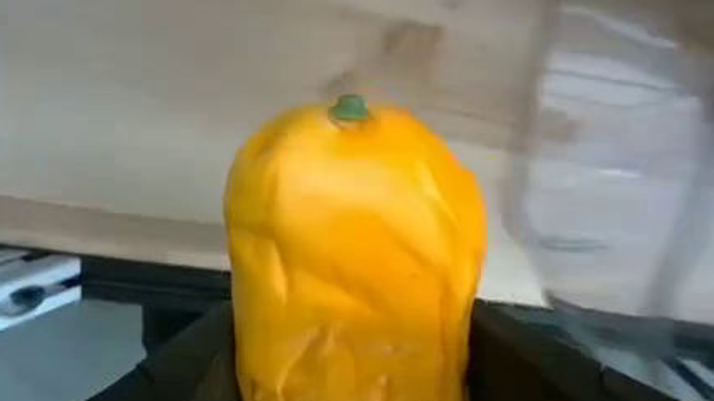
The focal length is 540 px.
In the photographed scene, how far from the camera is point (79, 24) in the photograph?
15.3 cm

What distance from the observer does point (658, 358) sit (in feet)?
0.837

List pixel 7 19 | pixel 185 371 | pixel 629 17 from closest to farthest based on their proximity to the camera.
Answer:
pixel 185 371
pixel 7 19
pixel 629 17

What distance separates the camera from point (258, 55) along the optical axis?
165 millimetres

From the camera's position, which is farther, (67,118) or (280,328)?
(67,118)

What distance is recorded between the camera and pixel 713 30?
0.592 ft

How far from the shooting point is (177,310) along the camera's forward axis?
205mm

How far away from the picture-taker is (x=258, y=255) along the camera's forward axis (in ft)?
0.269

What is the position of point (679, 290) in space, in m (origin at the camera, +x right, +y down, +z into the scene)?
(0.134, 0.038, 0.236)

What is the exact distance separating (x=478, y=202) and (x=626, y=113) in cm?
12.4

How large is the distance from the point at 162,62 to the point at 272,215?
104mm

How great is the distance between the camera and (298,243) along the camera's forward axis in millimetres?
80

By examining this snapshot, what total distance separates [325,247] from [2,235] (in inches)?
6.33

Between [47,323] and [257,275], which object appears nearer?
[257,275]

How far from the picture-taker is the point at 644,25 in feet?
0.580

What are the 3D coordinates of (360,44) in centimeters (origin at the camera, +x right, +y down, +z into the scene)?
(0.0, -4.8, 16.7)

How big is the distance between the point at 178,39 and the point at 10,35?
0.049 m

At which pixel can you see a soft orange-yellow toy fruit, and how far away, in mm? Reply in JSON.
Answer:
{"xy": [352, 272], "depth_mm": 82}
